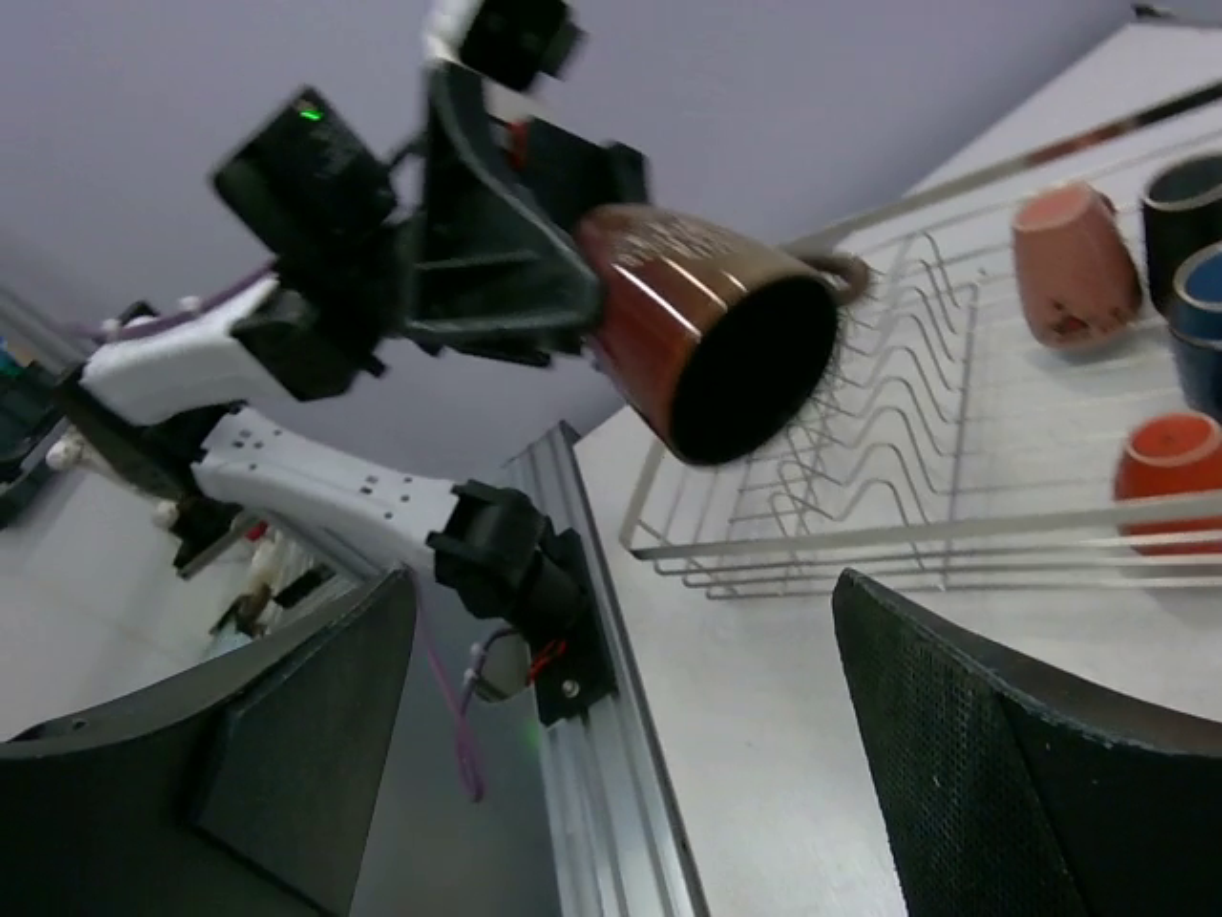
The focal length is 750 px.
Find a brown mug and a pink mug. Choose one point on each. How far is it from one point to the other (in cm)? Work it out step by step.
Brown mug: pixel (718, 306), depth ≈ 19.8 cm
Pink mug: pixel (1079, 287), depth ≈ 45.5 cm
Difference in the image plane ≈ 26.2 cm
Depth difference = 45.5 - 19.8 = 25.7 cm
Straight-line distance = √(difference in the image plane² + depth difference²) = √(26.2² + 25.7²) = 36.7 cm
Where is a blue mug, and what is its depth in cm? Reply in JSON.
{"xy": [1194, 310], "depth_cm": 36.2}
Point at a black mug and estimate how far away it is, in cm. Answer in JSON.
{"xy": [1180, 201], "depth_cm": 40.7}
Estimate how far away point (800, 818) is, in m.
0.430
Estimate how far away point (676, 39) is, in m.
0.693
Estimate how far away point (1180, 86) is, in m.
0.625
